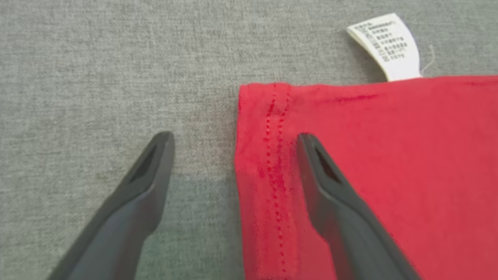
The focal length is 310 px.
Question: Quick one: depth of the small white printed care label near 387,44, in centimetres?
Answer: approximately 12.7 centimetres

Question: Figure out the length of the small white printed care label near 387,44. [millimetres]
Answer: approximately 32 millimetres

